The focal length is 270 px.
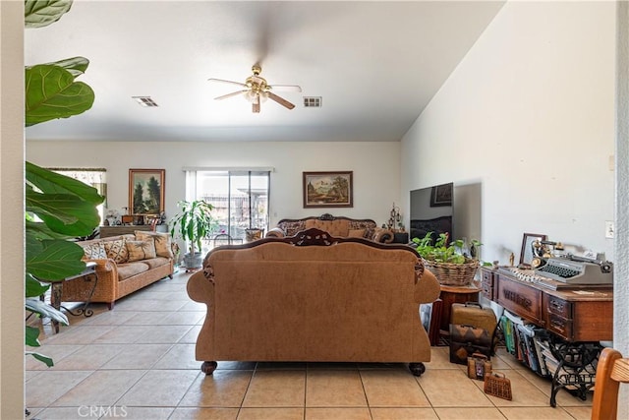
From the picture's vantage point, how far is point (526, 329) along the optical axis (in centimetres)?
196

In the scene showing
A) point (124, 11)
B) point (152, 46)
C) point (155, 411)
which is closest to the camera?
point (155, 411)

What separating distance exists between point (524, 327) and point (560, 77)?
1843 millimetres

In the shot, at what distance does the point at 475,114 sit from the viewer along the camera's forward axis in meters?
3.10

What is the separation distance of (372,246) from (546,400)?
4.81 ft

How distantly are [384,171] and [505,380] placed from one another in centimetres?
539

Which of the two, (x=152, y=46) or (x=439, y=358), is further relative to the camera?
(x=152, y=46)

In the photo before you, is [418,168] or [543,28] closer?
[543,28]

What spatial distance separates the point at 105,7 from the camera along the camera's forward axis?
2482mm

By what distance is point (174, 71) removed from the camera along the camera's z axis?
354cm

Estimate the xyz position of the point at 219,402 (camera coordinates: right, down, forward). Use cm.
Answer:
(-61, 125, 175)

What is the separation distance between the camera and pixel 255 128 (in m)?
5.80

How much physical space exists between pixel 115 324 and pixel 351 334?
2.68 metres

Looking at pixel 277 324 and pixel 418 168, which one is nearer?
pixel 277 324

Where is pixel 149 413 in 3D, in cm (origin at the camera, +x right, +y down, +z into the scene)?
(-101, 125, 166)

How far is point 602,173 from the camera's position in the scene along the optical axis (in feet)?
5.50

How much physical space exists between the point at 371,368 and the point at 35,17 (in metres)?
2.54

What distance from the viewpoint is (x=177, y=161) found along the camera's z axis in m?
6.71

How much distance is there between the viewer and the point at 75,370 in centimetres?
211

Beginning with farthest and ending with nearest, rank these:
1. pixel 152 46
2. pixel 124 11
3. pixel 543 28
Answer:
pixel 152 46
pixel 124 11
pixel 543 28

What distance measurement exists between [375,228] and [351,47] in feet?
12.8

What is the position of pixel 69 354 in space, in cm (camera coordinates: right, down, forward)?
(-212, 125, 234)

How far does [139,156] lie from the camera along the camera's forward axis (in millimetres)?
6695
